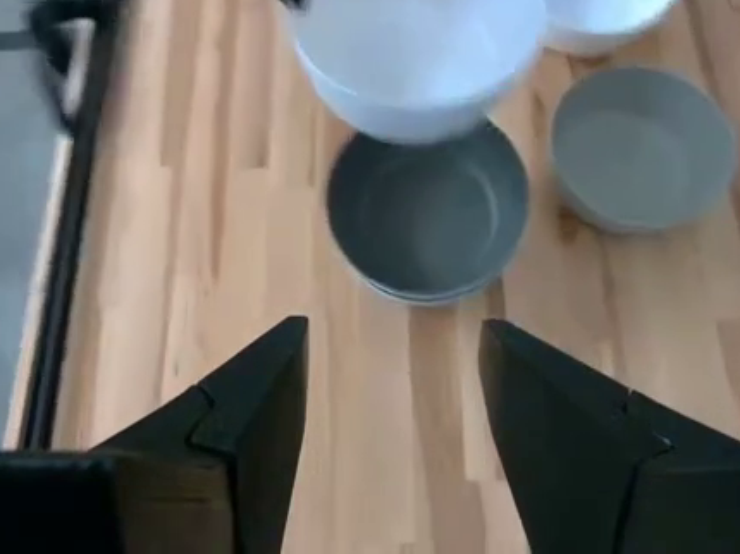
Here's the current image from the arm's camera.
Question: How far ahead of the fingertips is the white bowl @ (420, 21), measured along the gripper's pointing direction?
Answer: 0.320 metres

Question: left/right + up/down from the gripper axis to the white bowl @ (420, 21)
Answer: 0.036 metres right; 0.072 metres up

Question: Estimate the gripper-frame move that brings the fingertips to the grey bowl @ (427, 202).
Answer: 0.055 metres right; 0.074 metres down; 0.382 metres forward

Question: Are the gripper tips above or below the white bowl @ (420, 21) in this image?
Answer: below

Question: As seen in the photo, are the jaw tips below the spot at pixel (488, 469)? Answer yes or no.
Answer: no

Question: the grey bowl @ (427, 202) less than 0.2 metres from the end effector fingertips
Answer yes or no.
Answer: no

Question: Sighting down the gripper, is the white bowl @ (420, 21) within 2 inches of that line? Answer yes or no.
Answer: no

